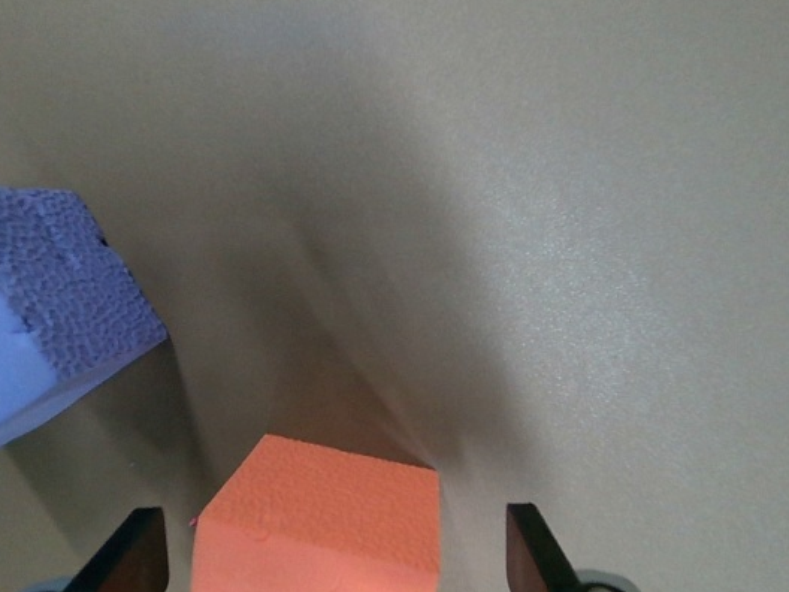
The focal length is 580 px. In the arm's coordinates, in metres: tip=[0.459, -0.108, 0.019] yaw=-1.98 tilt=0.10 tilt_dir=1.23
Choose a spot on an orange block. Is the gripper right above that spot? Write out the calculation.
Orange block: at (316, 561)
Spot straight below the gripper: (337, 513)
Gap right in the picture ≈ 0.001 m
Gap up in the picture ≈ 0.006 m, ignoring height (the point only appears below the landing spot because of the viewpoint)
Picture right, in the arm's axes = (cos(yaw), sin(yaw)) = (cos(-1.98), sin(-1.98)) = (-0.398, -0.917)
Picture up, in the arm's axes = (-sin(yaw), cos(yaw)) = (0.917, -0.398)
Move = gap right · picture right + gap up · picture up = 0.001 · (-0.398, -0.917) + 0.006 · (0.917, -0.398) = (0.005, -0.003) m
New position = tip + move = (0.459, -0.108) + (0.005, -0.003) = (0.464, -0.111) m
Distance to move = √(0.005² + (-0.003)²) = 0.006 m
Lined up (within 0.02 m)? 0.006 < 0.02, so yes
